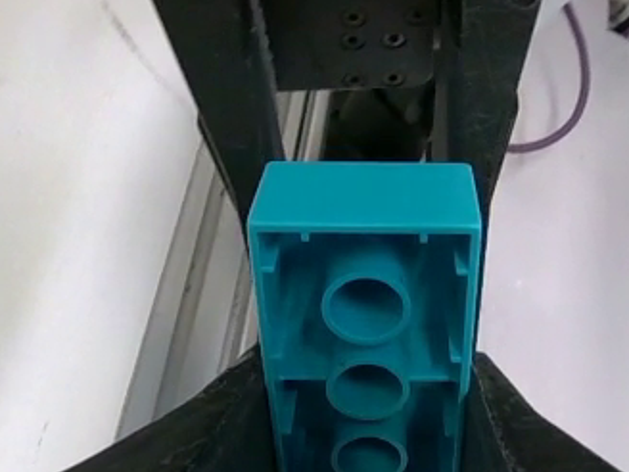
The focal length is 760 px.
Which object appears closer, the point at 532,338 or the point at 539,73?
the point at 532,338

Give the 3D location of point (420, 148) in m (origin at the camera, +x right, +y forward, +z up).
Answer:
(0.069, 0.485, 0.056)

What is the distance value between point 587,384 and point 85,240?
34.4 centimetres

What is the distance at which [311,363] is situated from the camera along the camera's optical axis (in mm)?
119

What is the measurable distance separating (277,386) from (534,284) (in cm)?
44.7

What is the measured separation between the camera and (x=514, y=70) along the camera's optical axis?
5.53 inches

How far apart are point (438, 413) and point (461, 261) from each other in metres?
0.032

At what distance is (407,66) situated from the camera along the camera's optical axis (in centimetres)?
19.1

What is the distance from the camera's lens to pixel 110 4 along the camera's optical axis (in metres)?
0.519

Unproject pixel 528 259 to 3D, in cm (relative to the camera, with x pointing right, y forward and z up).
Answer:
(15.9, 54.6, -1.8)

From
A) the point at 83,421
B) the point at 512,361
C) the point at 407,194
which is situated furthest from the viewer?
the point at 512,361

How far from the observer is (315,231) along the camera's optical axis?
0.104 metres

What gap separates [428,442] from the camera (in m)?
0.126

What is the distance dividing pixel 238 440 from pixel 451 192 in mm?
45

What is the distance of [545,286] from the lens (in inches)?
21.26

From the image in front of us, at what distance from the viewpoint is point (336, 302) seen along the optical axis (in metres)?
0.113

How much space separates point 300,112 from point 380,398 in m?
0.439

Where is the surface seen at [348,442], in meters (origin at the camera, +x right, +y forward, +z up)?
(0.006, 0.127, -0.035)

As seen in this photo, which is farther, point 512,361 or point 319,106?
point 319,106

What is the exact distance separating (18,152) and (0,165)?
0.042 feet

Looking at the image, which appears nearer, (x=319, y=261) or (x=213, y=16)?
(x=319, y=261)

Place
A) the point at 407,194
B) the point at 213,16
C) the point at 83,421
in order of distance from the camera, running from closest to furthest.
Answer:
the point at 407,194 → the point at 213,16 → the point at 83,421

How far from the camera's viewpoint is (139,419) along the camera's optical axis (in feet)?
1.308
